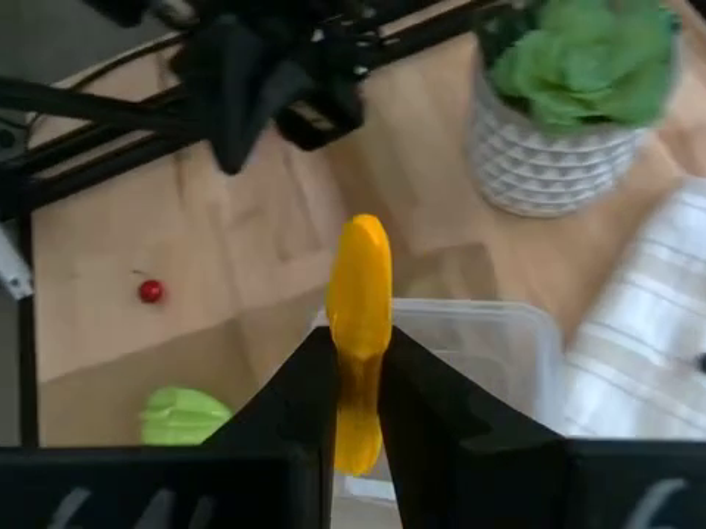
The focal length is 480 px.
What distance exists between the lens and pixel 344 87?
341mm

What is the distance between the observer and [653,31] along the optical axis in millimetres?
299

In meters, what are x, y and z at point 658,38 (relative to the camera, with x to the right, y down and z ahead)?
(0.182, -0.136, 0.299)

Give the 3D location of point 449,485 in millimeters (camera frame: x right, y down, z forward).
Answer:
(12, 28, 61)

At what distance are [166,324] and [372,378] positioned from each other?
0.404 m

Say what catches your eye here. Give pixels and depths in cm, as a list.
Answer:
- white wrinkly bag [674,331]: 36.1 cm

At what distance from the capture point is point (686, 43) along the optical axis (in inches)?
18.47

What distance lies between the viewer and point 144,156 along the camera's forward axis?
0.526m

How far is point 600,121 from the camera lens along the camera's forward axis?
1.024ft

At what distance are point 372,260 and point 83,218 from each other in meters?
0.533

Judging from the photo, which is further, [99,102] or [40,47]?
[40,47]

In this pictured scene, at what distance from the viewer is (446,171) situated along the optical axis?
1.518 ft

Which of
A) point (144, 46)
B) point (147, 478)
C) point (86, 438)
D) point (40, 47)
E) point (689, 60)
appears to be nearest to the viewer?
point (147, 478)

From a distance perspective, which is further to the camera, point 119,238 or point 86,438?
point 119,238

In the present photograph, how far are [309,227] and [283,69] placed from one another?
0.706ft

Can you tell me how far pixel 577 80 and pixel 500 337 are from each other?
18.4 cm

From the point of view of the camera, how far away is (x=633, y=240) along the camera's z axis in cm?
39.8

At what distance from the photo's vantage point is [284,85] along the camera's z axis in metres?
0.262
